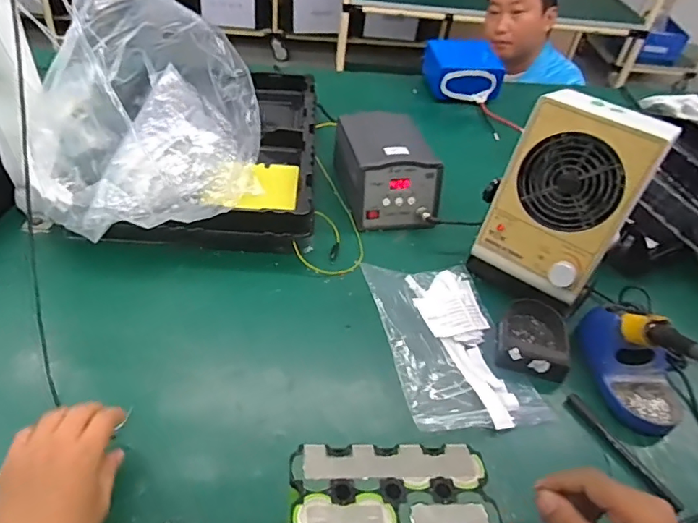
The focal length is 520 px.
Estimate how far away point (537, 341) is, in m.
0.619
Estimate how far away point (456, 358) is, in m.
0.610
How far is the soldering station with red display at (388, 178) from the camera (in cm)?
82.1
